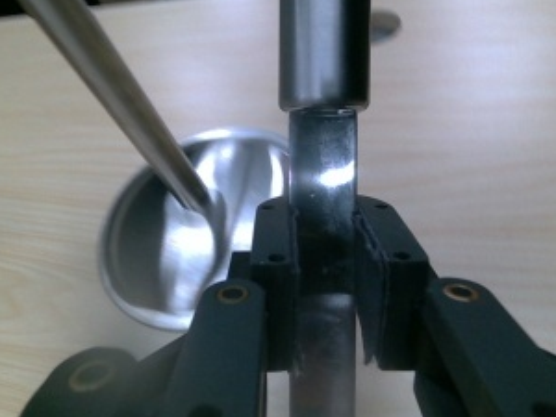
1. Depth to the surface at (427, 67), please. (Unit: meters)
0.286m.
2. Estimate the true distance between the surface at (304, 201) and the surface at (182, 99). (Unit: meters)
0.270m.
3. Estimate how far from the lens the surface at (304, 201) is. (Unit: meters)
0.097m.
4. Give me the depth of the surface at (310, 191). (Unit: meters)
0.096m.
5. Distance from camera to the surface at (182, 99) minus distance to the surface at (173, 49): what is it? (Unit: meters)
-0.053m.
